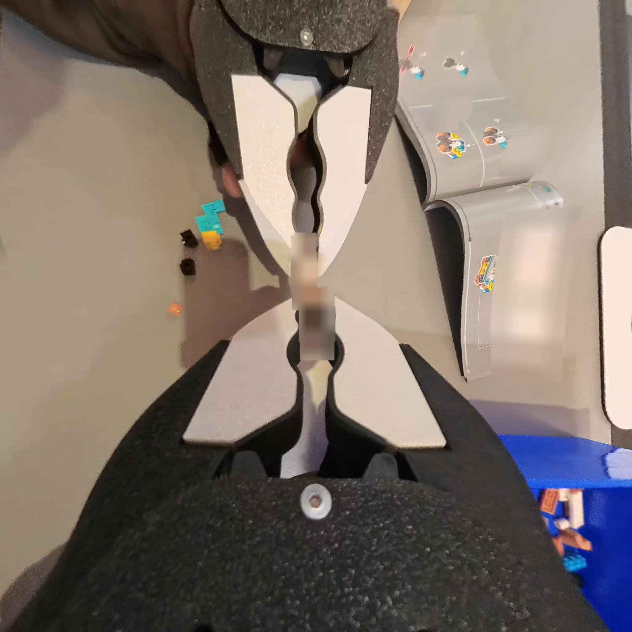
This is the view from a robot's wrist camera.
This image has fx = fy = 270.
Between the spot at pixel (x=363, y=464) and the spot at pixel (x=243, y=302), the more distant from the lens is the spot at pixel (x=243, y=302).
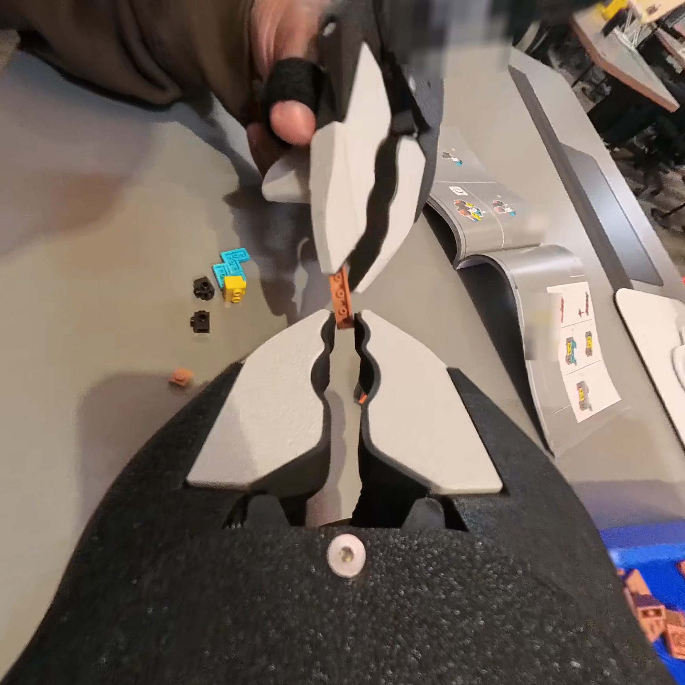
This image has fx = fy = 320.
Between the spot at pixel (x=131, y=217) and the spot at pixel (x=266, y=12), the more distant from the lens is the spot at pixel (x=131, y=217).
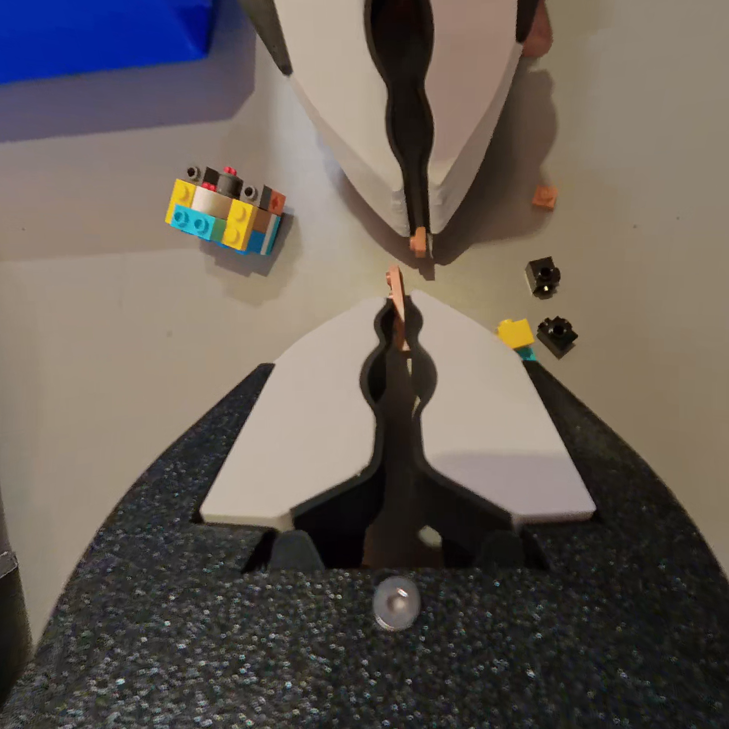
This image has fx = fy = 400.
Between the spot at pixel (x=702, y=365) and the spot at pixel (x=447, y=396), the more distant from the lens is the spot at pixel (x=702, y=365).
